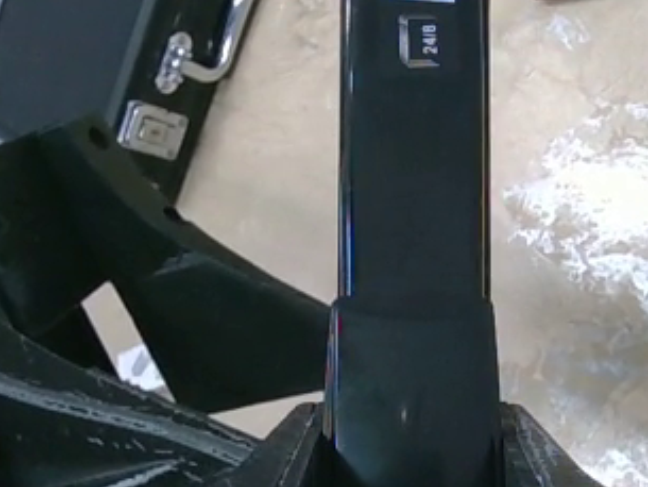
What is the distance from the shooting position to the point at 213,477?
185 mm

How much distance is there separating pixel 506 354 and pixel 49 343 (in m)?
0.198

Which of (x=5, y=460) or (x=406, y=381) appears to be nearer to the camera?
(x=406, y=381)

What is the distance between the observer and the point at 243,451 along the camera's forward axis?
7.20 inches

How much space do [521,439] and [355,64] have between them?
6.7 cm

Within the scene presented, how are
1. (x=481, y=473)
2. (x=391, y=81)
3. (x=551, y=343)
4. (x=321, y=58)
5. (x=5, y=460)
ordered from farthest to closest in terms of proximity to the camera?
(x=321, y=58) > (x=551, y=343) > (x=5, y=460) > (x=391, y=81) > (x=481, y=473)

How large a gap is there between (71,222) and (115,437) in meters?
0.093

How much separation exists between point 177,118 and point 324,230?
0.438 feet

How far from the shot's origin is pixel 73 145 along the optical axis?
256mm

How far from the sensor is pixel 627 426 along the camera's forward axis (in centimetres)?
31.8

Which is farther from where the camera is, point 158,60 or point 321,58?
point 158,60

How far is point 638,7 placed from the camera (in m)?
0.346

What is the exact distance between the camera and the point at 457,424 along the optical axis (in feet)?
0.396

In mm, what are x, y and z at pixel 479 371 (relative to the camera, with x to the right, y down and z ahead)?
(23, 19, 123)

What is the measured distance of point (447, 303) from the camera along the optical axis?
128 millimetres

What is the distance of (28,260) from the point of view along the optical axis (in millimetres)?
240

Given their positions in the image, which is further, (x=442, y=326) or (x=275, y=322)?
(x=275, y=322)

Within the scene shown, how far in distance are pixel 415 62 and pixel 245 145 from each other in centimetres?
38.6

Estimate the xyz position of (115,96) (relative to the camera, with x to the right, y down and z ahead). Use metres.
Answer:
(-0.121, -0.085, 0.518)

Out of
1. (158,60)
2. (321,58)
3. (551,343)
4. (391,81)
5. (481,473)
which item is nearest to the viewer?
(481,473)

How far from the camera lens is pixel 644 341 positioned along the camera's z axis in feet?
1.046

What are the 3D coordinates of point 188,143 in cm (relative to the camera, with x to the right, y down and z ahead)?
(-8.4, -6.2, 54.7)

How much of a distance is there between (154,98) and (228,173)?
61 millimetres
